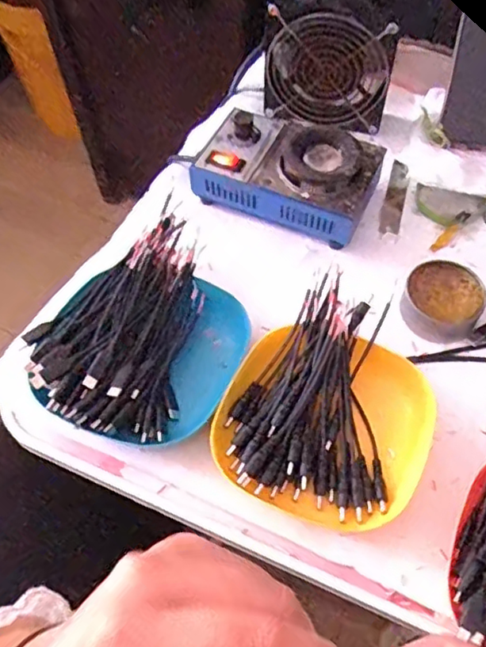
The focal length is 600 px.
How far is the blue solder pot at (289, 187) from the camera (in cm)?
53.4
